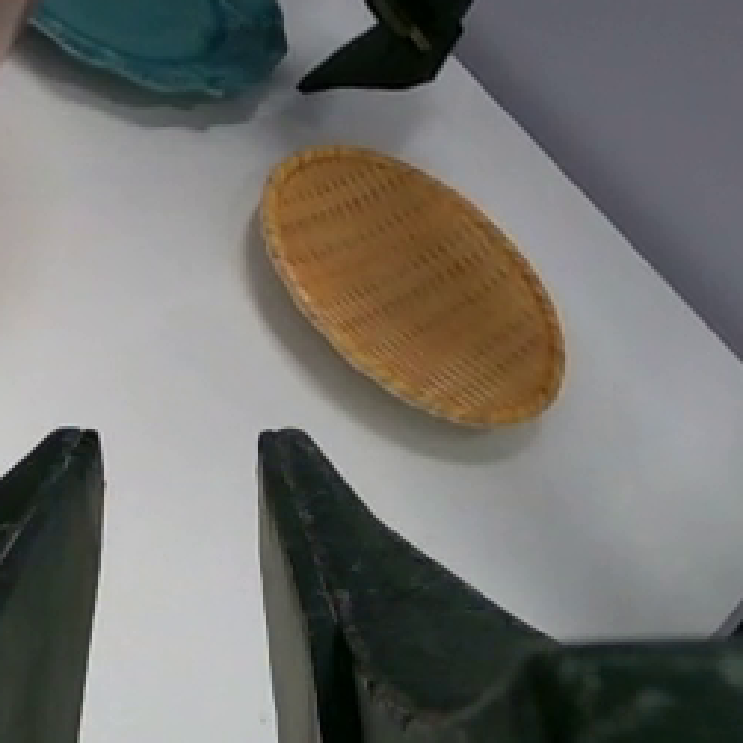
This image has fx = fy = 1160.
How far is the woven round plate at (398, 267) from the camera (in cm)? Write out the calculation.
Physical size ≈ 17.6 cm
Edge pixels: (289, 161), (541, 412)
Size in the image = √((541 − 289)² + (412 − 161)²) = 356 px
Depth = focal length × physical size ÷ size in the image = 1160 × 17.6 ÷ 356 = 57.3 cm
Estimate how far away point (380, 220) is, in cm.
61.1
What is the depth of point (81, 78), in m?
0.585
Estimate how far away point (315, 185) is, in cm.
59.7
